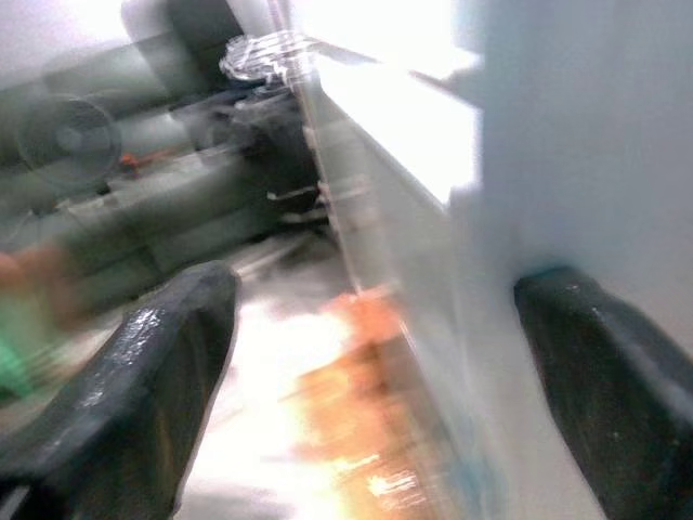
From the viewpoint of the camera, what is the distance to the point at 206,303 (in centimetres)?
7.9

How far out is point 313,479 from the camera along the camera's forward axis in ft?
2.999

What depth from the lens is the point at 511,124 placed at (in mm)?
81

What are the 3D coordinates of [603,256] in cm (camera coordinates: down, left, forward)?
(0.0, -5.6, 9.3)

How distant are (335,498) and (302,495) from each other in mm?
70

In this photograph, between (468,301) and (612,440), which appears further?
(468,301)

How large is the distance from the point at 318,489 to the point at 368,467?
111 millimetres

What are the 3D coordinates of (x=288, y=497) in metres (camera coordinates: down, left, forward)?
(0.498, 0.117, 0.897)

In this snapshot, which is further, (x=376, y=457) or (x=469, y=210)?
(x=376, y=457)

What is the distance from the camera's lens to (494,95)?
79 mm

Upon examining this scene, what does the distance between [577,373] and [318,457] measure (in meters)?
0.973

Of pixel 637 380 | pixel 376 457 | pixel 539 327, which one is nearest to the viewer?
pixel 637 380

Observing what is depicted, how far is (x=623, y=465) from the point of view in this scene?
0.066 metres

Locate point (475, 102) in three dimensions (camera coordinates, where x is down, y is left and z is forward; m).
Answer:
(-0.029, -0.024, 0.081)

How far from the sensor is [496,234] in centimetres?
9.3

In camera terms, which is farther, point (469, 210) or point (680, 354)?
point (469, 210)

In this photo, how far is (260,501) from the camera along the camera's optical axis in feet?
2.967

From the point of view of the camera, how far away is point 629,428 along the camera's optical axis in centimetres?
6.4

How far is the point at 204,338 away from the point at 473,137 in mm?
63

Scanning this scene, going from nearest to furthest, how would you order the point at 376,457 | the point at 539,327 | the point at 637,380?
the point at 637,380 < the point at 539,327 < the point at 376,457

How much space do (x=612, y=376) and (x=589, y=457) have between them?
0.68 inches

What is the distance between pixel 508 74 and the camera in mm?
76
